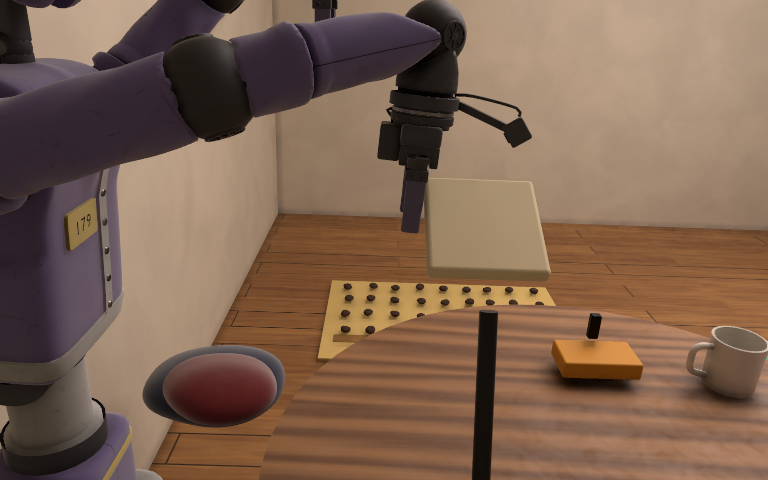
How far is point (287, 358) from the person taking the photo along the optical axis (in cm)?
237.1

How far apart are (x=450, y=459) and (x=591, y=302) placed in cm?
233.7

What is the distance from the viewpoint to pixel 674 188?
3.945 meters

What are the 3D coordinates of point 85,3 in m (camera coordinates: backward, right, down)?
(-1.307, -0.663, -0.525)

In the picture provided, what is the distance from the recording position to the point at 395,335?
1100 mm

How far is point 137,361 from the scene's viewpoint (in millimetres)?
1670

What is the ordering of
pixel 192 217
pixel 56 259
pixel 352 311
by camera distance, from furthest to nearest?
pixel 352 311 → pixel 192 217 → pixel 56 259

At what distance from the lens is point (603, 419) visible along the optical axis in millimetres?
894

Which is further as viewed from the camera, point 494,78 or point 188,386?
point 494,78

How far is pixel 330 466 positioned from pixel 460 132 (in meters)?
3.231

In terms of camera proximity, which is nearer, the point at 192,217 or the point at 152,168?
the point at 152,168

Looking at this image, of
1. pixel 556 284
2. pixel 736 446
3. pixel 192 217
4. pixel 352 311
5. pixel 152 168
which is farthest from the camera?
pixel 556 284

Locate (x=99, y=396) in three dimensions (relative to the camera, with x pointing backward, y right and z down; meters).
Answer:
(-1.442, -0.697, 0.383)

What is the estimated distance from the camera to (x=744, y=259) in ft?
11.654

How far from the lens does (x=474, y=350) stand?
3.485 ft

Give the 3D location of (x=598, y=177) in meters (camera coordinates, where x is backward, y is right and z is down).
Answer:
(-3.916, 1.427, -0.416)

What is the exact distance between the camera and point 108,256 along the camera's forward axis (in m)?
0.709

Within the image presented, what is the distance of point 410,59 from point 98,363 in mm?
1240

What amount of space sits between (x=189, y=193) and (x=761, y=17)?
138.31 inches

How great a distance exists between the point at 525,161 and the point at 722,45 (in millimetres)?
1356

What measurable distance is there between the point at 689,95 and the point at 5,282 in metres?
4.011

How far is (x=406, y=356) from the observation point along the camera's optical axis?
103.5 cm

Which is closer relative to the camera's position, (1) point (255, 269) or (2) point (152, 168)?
(2) point (152, 168)
